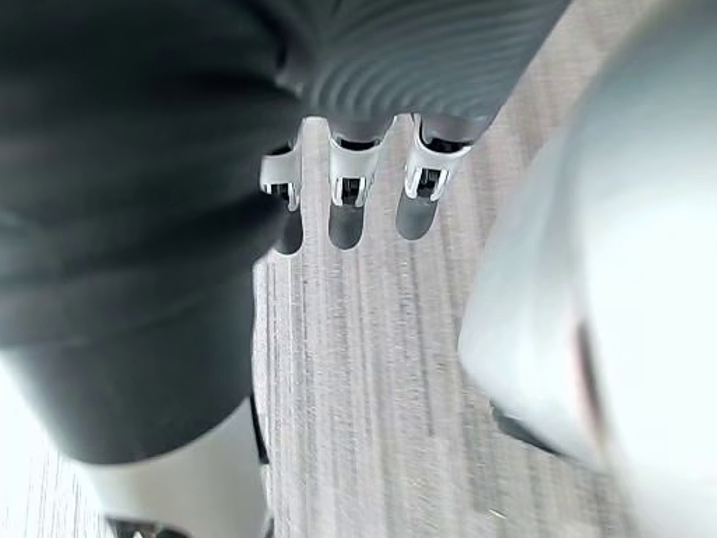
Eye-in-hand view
Of the spot at (126,502) and the spot at (290,408), the camera is closer to the spot at (126,502).
Ranking the spot at (572,526) and the spot at (678,17) by depth, the farther comes out as the spot at (572,526).
Looking at the spot at (491,154) and the spot at (187,154), what sits nearer the lens is the spot at (187,154).
From the viewpoint of this photo, the spot at (154,323) is 2.4 in away.
